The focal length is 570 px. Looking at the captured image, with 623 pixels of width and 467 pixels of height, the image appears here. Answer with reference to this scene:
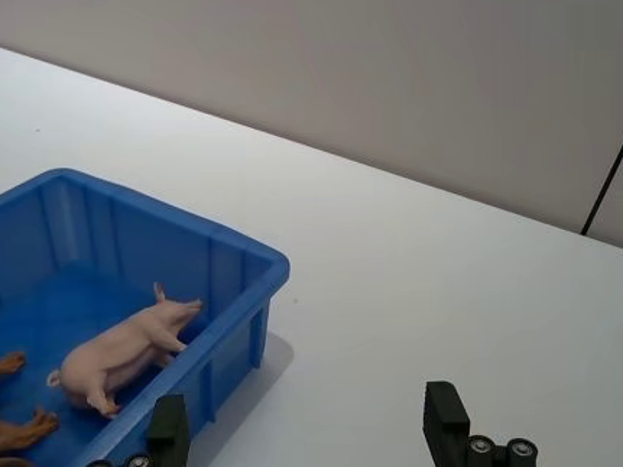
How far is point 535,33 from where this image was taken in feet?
1.504

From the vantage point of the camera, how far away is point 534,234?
0.498 meters

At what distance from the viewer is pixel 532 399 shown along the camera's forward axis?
0.345m

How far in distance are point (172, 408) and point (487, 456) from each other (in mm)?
88

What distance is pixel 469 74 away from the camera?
496 mm

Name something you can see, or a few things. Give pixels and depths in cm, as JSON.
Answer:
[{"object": "box", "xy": [221, 252], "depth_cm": 32.9}]

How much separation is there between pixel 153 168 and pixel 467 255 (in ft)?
0.938

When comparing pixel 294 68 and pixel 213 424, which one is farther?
pixel 294 68

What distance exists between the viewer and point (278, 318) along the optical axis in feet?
1.237

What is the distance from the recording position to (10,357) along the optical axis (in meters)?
0.288

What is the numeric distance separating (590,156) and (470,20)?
0.150 metres

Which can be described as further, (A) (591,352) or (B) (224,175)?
(B) (224,175)

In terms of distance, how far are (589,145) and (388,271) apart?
20.3 centimetres

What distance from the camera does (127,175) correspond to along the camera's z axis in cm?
50.5

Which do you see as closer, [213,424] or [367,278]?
[213,424]

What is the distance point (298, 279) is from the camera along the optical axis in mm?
413

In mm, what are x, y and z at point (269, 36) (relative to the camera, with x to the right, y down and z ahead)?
(-41, -192, 563)

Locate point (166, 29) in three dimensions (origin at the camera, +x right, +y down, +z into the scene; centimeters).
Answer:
(-15.5, -21.8, 61.2)
